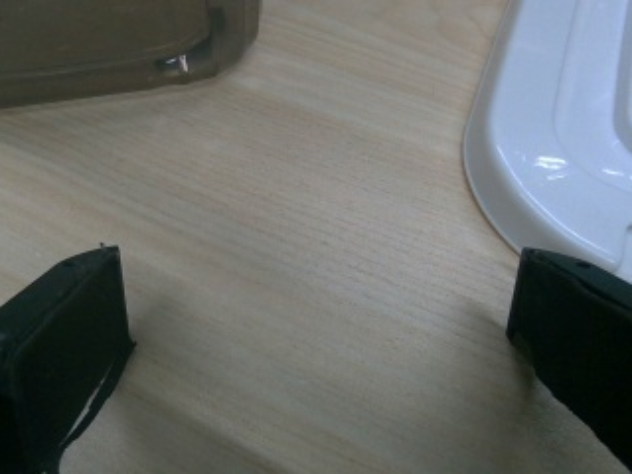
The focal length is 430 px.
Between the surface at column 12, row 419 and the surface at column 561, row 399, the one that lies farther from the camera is the surface at column 561, row 399.
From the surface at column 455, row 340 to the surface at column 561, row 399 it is 2.6 cm.
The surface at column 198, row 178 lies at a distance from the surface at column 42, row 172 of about 4.5 cm.
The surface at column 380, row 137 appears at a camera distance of 13.0 cm.
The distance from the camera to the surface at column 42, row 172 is 11.7 cm.
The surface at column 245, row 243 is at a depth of 11.1 cm.
